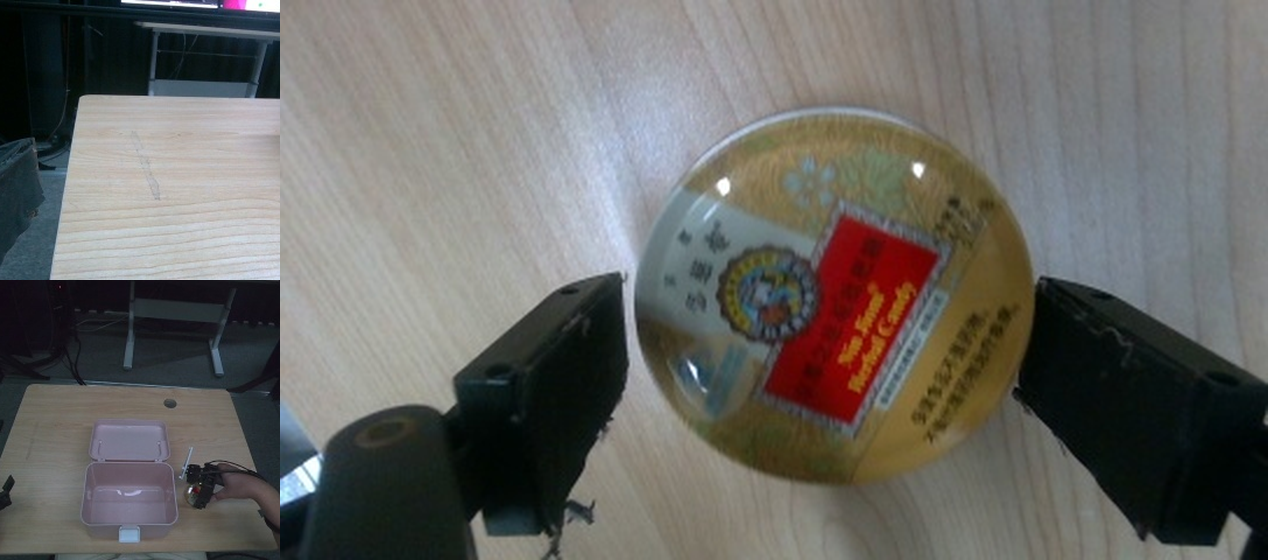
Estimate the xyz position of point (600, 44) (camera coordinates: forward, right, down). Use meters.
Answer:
(0.099, -0.034, -0.046)

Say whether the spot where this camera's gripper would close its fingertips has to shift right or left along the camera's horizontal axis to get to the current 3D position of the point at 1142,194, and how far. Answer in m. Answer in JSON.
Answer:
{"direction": "right", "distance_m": 0.066}

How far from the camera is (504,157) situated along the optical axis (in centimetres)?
10.8

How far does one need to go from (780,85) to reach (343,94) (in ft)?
0.301

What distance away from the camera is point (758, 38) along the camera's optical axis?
9.7 cm

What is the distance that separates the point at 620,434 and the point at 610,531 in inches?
1.31

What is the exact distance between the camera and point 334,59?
10.3 cm

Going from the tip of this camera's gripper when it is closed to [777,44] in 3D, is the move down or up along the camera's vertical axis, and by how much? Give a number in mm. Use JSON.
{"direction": "up", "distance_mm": 52}

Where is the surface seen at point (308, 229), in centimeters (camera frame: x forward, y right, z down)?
(11.7, -10.8, -1.1)

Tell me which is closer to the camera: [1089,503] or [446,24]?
[446,24]

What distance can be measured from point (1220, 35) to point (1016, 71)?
0.035 m

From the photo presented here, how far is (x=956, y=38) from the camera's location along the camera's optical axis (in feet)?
0.311

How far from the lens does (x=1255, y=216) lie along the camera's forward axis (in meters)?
0.102

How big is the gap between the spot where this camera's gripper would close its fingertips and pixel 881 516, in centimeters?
6.3

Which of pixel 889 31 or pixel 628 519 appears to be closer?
pixel 889 31

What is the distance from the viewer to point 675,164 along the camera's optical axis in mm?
106

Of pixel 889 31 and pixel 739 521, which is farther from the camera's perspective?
pixel 739 521

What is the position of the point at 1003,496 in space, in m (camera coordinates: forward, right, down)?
(0.129, 0.059, 0.055)

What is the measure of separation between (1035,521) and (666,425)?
3.91 inches

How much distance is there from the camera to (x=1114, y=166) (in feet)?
0.330

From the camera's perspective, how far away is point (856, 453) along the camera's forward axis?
0.085m

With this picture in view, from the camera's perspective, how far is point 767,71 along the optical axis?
0.325ft

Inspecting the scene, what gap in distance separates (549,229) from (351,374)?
0.232 ft

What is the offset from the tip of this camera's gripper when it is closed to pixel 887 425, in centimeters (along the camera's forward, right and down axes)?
(-2.1, 1.2, 2.0)

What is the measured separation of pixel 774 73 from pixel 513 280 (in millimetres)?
75
